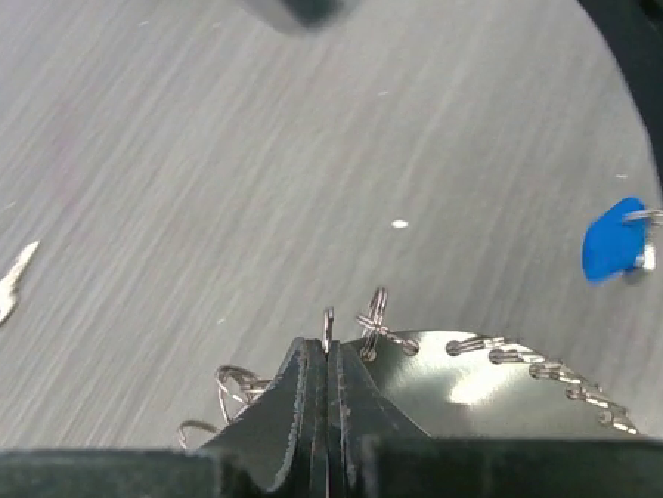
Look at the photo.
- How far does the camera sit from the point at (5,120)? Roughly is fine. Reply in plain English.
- Estimated at 411 mm.
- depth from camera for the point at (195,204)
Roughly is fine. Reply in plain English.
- 316 mm.
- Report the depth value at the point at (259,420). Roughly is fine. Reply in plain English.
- It's roughly 91 mm from the lens.
